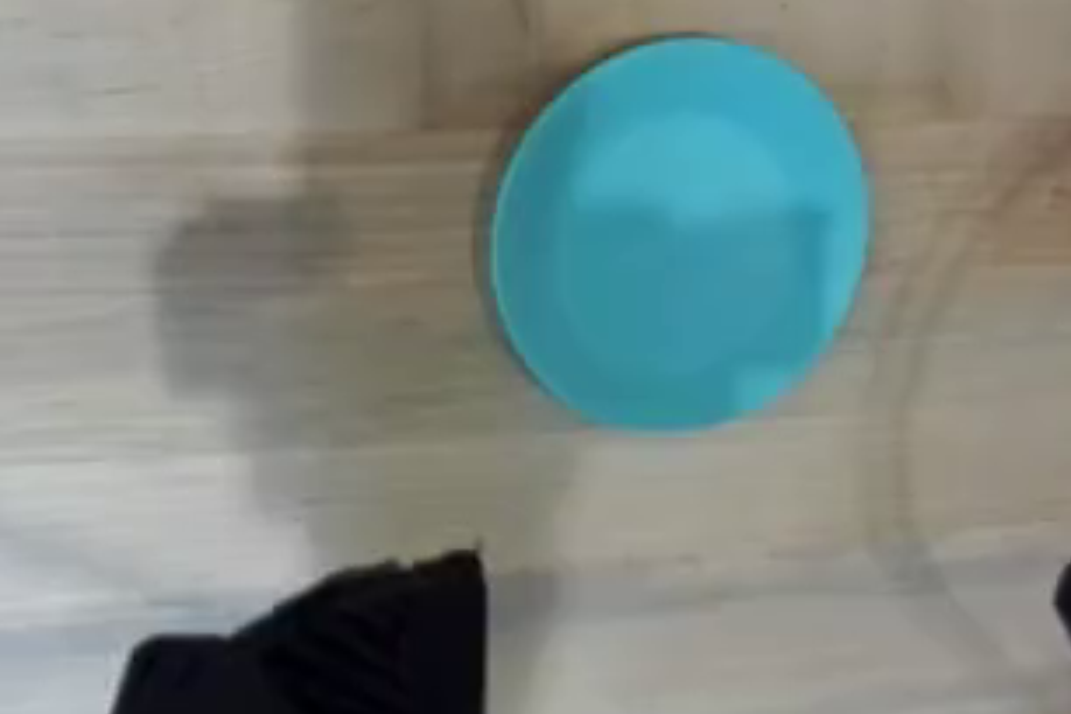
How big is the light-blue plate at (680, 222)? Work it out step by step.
True size ≈ 11.3 cm
Opposite edges: (679, 40), (679, 428)
Apparent size = 428 - 40 = 388 px
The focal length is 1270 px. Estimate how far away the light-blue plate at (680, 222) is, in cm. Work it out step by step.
Distance = focal length * true size / apparent size = 1270 * 11.3 / 388 = 37.0 cm
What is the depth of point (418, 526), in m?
0.399
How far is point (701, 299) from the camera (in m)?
0.384
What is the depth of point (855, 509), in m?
0.427
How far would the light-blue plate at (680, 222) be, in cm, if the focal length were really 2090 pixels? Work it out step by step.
Distance = focal length * true size / apparent size = 2090 * 11.3 / 388 = 60.9 cm
